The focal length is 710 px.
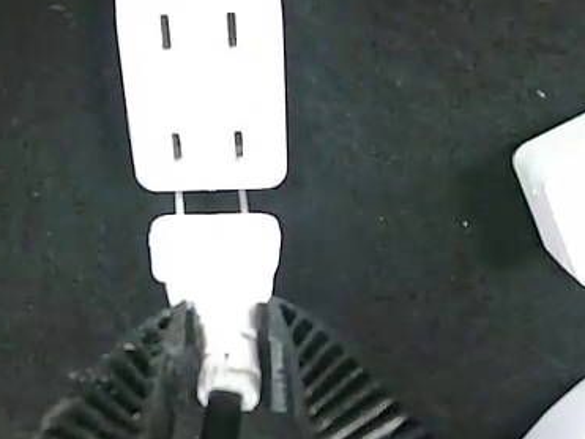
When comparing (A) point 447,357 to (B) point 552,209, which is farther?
(A) point 447,357

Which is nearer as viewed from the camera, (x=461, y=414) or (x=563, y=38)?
(x=563, y=38)

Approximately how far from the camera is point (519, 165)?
15.3 centimetres

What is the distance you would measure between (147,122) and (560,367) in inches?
4.78

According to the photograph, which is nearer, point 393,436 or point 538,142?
point 393,436

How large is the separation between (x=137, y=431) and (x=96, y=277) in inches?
3.00

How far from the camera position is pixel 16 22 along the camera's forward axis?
14.2 centimetres

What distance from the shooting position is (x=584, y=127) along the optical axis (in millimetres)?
148

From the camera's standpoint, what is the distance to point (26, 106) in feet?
0.49

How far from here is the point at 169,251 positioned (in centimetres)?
13.9

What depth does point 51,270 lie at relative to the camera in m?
0.17

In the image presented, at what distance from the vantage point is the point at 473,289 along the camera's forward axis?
0.17 m

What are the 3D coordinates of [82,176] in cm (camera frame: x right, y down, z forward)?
(-4.6, -1.0, 15.7)

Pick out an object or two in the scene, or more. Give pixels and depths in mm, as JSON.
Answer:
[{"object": "white two-prong plug", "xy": [215, 258], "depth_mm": 138}, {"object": "white outlet block", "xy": [202, 52], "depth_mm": 128}]

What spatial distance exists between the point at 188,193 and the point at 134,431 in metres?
0.07

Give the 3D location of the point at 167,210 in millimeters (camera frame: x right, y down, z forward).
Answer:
(-28, -2, 160)

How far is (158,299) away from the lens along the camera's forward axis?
0.17 metres

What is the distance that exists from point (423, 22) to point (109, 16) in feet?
0.20
